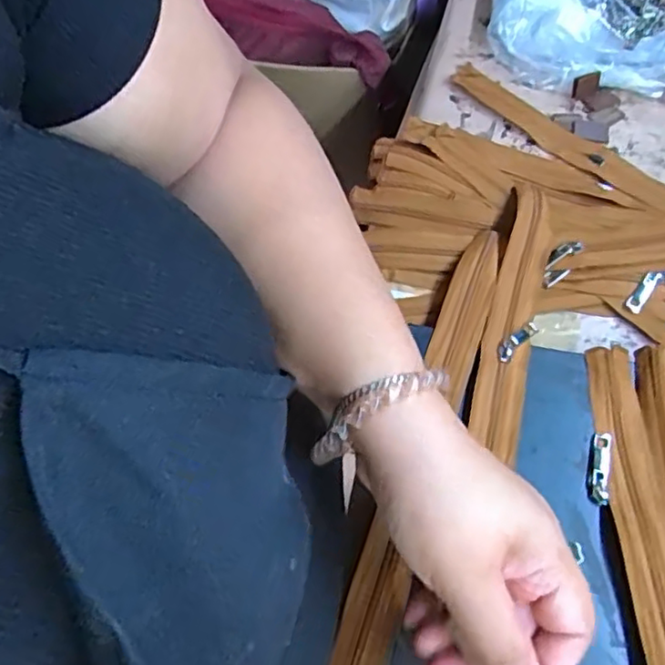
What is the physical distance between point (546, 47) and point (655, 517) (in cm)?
39.6

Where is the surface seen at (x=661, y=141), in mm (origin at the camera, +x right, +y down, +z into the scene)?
(282, -163, 498)

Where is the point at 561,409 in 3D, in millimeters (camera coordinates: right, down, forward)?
(144, 48, 387)

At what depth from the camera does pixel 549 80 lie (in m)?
0.528

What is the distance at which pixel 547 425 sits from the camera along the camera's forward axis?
385 millimetres

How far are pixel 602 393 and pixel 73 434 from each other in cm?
31.7

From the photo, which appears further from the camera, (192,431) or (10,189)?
(192,431)

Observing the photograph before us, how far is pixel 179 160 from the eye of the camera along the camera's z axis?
28.7 centimetres

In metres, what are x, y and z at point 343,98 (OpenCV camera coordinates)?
(0.014, -0.268, 0.701)

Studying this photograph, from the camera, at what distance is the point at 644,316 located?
1.397 ft

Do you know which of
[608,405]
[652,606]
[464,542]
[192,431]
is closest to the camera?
[192,431]

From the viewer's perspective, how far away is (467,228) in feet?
1.498

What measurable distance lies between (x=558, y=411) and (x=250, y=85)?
26.8 cm

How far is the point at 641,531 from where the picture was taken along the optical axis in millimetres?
342

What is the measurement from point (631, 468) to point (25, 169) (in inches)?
13.30

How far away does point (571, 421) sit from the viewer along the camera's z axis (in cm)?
38.3

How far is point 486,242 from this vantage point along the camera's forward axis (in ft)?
1.464

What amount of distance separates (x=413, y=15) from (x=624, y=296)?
0.460 metres

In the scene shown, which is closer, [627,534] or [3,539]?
[3,539]

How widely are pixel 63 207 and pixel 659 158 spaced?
0.477m

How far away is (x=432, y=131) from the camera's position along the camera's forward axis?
1.646 ft

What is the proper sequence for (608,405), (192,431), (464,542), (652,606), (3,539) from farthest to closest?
(608,405) → (652,606) → (464,542) → (192,431) → (3,539)

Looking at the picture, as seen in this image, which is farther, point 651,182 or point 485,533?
point 651,182
